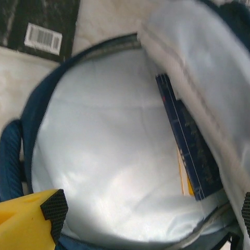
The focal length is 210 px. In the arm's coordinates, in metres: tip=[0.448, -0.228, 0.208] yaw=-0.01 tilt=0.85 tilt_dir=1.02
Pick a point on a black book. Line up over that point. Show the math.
Black book: at (36, 25)
Where the gripper would land: (75, 186)
Gap right in the picture ≈ -0.070 m
Gap up in the picture ≈ 0.192 m
Picture right, in the arm's axes = (cos(yaw), sin(yaw)) = (cos(-0.01), sin(-0.01)) = (1.000, -0.010)
Picture up, in the arm's axes = (-sin(yaw), cos(yaw)) = (0.010, 1.000)
Move = gap right × picture right + gap up × picture up = -0.070 × (1.000, -0.010) + 0.192 × (0.010, 1.000) = (-0.068, 0.193) m
Target = tip + move = (0.448, -0.228) + (-0.068, 0.193) = (0.380, -0.035) m
Length of the move = √((-0.068)² + 0.193²) = 0.205 m
Lined up before moving (within 0.02 m)? 0.205 ≥ 0.02, so no
